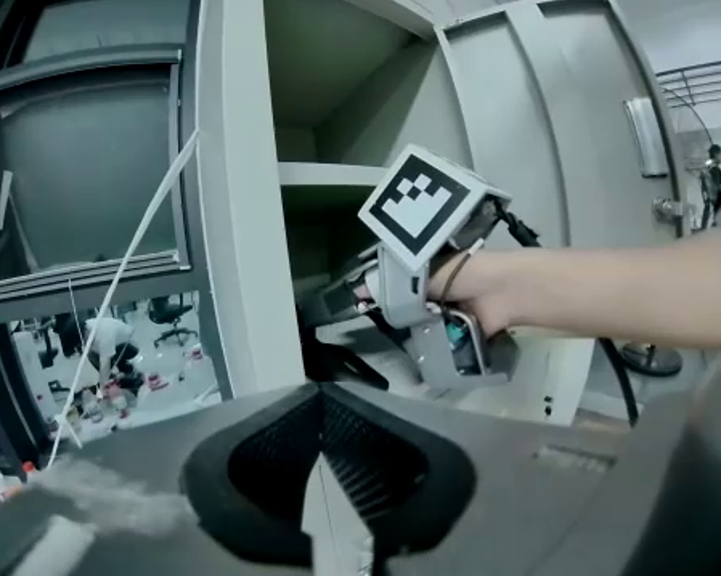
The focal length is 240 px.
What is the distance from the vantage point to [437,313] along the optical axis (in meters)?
0.161

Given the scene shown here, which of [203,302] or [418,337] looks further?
[203,302]

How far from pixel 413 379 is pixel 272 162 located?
222 millimetres

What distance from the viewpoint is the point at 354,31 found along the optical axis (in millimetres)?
220

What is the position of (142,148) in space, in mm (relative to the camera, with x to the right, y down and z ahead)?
(-704, -452, 509)

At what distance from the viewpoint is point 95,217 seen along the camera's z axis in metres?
0.466

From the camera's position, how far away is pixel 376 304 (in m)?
0.187

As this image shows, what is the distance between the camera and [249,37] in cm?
9.5

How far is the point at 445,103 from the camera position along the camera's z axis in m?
0.273

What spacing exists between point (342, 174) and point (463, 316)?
0.519 feet

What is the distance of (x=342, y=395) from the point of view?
99 mm

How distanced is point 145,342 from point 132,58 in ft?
4.312

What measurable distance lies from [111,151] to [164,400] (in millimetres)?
1177

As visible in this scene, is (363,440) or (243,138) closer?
(363,440)

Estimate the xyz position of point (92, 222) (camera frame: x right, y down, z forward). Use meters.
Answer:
(-0.841, -0.186, 0.462)

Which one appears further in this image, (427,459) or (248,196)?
(248,196)

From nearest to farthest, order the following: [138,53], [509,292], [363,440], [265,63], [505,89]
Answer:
[363,440] → [265,63] → [509,292] → [505,89] → [138,53]

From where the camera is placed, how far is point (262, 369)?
4.95 inches

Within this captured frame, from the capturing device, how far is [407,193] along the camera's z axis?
0.151m

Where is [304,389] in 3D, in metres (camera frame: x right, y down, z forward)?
(-0.023, 0.045, 0.103)

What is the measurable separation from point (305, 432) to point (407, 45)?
47.5 cm

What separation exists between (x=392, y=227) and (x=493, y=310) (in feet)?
0.293

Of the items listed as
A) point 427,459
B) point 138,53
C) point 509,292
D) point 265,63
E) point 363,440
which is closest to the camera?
point 427,459
